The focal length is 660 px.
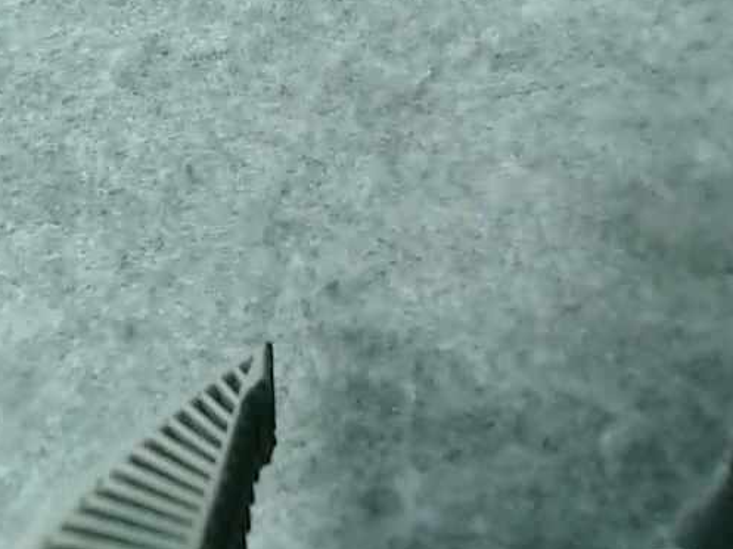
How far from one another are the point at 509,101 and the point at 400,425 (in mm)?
86

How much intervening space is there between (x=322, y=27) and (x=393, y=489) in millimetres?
124

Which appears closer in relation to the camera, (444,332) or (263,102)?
(444,332)

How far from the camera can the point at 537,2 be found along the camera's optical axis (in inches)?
7.02

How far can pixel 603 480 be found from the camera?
0.141m

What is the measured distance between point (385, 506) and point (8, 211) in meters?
0.127

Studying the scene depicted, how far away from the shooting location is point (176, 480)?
91 mm

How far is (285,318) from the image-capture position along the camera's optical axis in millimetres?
160

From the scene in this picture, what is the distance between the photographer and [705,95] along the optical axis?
16.4 centimetres

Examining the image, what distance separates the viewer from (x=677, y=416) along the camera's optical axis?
14.3cm

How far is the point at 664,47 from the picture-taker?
169 mm

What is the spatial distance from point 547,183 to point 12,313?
5.46 inches

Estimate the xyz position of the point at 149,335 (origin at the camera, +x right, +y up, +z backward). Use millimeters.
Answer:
(-53, -15, -163)

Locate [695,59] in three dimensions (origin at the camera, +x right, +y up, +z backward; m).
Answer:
(0.082, 0.053, -0.167)

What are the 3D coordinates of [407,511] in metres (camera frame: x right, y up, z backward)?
(0.009, -0.050, -0.143)

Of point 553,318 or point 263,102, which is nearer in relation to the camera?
point 553,318

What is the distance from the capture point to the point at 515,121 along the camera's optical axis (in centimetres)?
16.8

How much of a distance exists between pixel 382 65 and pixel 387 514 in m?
0.113

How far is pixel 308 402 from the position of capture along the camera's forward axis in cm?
15.3

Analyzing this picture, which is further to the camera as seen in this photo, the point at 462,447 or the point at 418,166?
the point at 418,166
